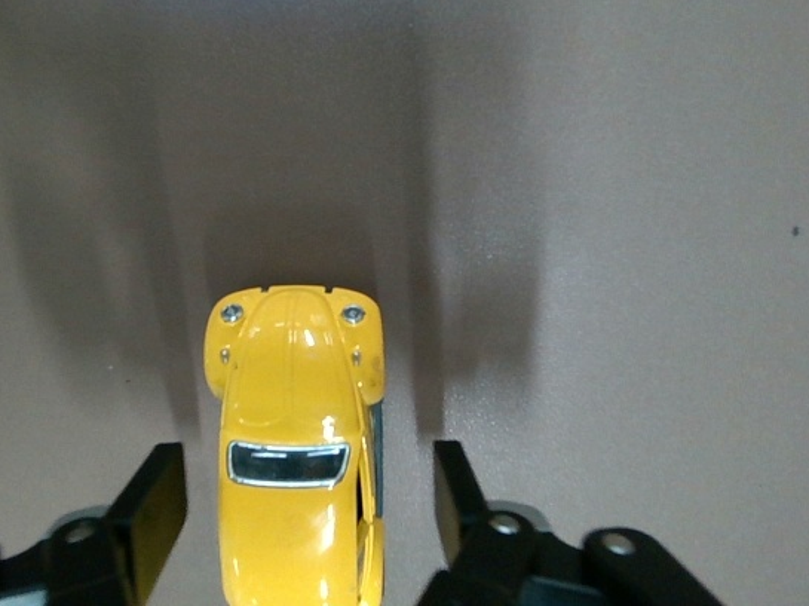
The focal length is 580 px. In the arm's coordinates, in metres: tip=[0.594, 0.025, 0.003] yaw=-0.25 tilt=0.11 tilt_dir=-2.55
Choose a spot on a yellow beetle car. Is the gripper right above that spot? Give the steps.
Yellow beetle car: pixel (293, 354)
Where the gripper would land: (310, 461)
Error right in the picture ≈ 0.000 m
Error up in the picture ≈ 0.043 m
Picture right, in the arm's axes = (cos(yaw), sin(yaw)) = (cos(-0.25), sin(-0.25)) = (0.969, -0.247)
Picture up, in the arm's axes = (-sin(yaw), cos(yaw)) = (0.247, 0.969)
Move = error right × picture right + error up × picture up = 0.000 × (0.969, -0.247) + 0.043 × (0.247, 0.969) = (0.011, 0.042) m
Goal = tip + move = (0.594, 0.025) + (0.011, 0.042) = (0.605, 0.067) m
Length of the move = √(0.011² + 0.042²) = 0.043 m
Lined up (within 0.02 m)? 0.043 ≥ 0.02, so no
